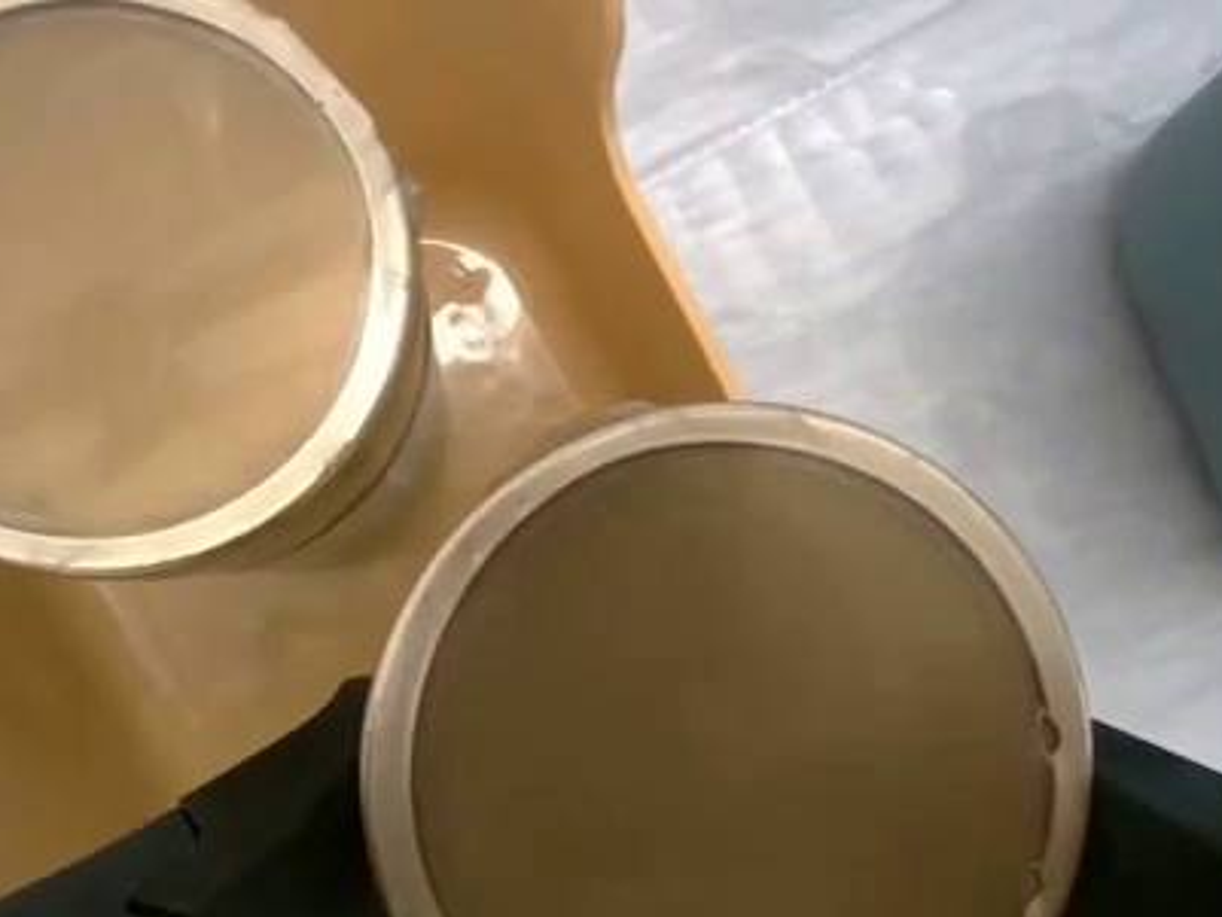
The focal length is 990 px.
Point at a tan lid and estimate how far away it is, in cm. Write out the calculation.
Location: (726, 732)
Endpoints: (370, 749), (1086, 749)
Size in the image = 1086 - 370 = 716 px
True size ≈ 5.7 cm
Distance from the camera = focal length * true size / size in the image = 990 * 5.7 / 716 = 7.9 cm
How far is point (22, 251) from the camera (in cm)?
8.7
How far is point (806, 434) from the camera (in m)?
0.073
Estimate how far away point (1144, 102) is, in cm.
22.7
